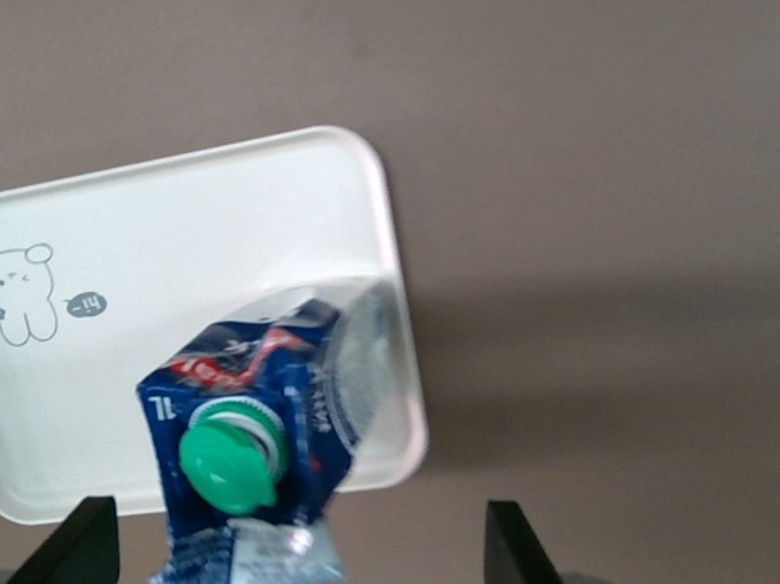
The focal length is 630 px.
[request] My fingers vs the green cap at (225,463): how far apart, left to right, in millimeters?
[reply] left by 29 mm
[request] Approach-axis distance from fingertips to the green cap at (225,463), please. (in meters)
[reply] 0.036 m
